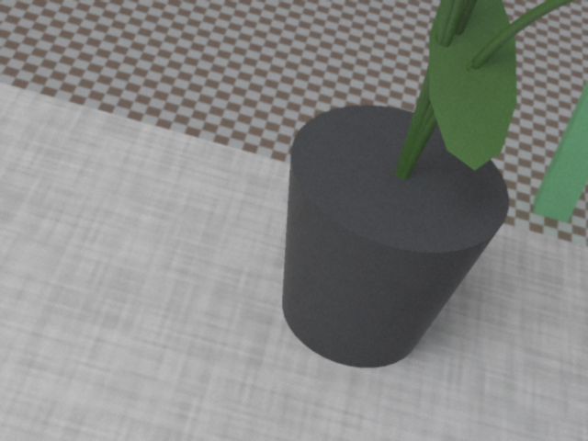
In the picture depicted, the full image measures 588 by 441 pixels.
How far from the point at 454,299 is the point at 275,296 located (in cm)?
7.8

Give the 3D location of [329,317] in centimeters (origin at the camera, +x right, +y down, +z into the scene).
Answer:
(1.3, 3.6, 46.6)

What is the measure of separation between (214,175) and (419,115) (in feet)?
0.465

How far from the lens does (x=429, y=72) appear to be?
413 millimetres

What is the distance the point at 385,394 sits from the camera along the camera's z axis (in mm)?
477

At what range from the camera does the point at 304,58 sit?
2.244 metres

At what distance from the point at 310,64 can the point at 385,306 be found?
180.7 centimetres

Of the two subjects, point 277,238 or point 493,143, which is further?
point 277,238

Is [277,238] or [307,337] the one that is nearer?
[307,337]

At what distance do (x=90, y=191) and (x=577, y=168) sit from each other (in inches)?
60.74

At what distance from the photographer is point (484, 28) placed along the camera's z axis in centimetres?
41.8

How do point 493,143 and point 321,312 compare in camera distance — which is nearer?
point 493,143

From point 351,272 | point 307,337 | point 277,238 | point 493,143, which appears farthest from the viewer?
point 277,238

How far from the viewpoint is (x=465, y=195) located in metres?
0.457

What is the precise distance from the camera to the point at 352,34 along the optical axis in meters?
2.339

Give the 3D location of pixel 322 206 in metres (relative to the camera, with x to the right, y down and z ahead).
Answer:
(0.010, -0.005, 0.434)

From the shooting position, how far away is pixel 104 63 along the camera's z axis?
2101 mm

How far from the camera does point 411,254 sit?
0.428 m

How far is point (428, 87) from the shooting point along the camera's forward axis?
427 millimetres

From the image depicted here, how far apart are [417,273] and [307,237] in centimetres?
4.2

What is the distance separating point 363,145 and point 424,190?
3.0 cm

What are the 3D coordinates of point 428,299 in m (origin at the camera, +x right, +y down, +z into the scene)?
(0.049, 0.029, 0.454)

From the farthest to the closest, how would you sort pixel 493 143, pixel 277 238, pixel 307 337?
pixel 277 238
pixel 307 337
pixel 493 143
